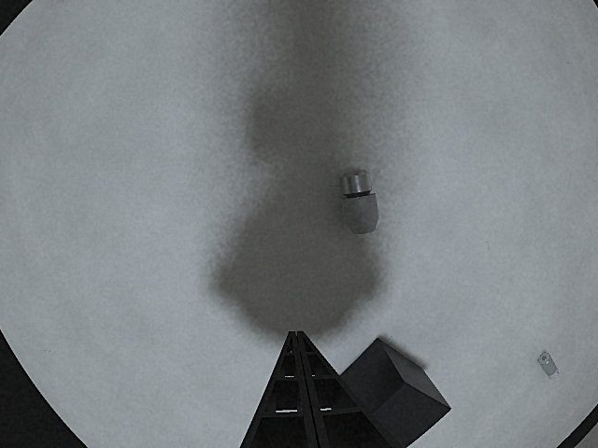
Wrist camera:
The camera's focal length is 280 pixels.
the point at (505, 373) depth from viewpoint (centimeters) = 19.1
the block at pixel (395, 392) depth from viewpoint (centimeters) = 12.4
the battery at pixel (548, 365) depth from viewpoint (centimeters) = 18.0
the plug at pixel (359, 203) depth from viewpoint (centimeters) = 14.5
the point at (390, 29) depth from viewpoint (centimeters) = 15.2
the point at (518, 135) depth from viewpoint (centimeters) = 16.5
